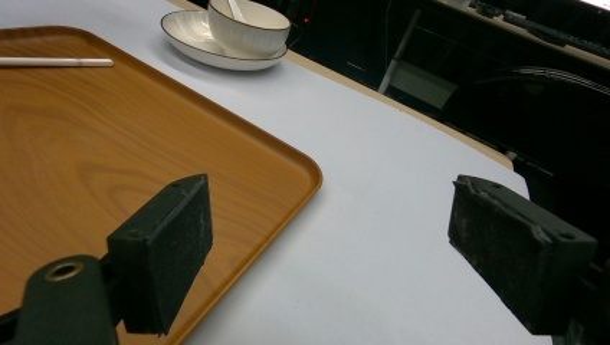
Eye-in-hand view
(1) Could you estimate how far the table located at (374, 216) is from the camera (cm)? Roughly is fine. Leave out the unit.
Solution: 29
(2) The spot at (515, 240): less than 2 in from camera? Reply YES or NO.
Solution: NO
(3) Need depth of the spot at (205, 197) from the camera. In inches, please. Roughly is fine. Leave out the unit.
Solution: 4
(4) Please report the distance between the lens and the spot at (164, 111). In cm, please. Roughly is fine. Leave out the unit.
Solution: 32
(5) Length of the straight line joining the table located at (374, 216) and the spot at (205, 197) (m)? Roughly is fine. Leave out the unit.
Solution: 0.22
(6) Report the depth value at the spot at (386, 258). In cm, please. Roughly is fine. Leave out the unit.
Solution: 25
